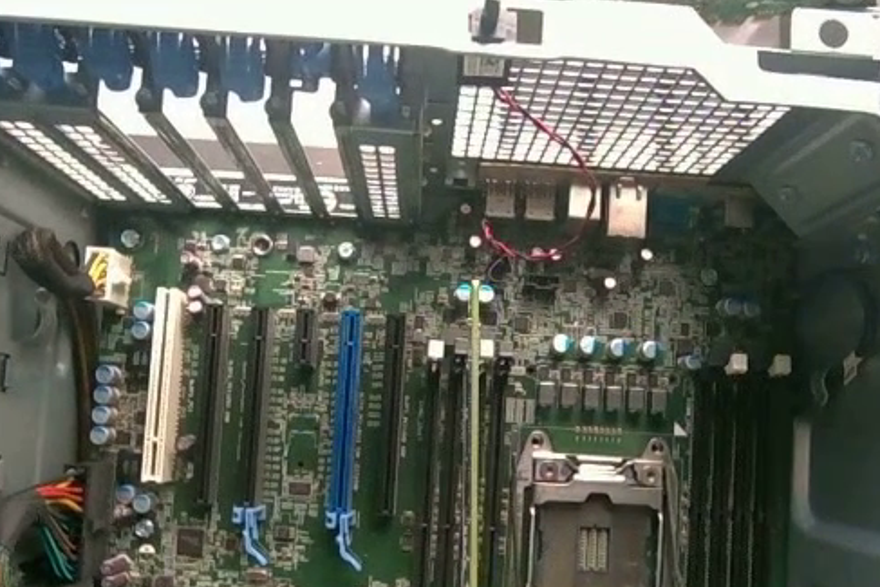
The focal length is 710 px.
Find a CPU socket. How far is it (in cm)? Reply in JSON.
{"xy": [593, 528], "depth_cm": 32.4}
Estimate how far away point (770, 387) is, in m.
0.330
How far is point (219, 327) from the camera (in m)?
0.319
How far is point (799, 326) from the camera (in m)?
0.330
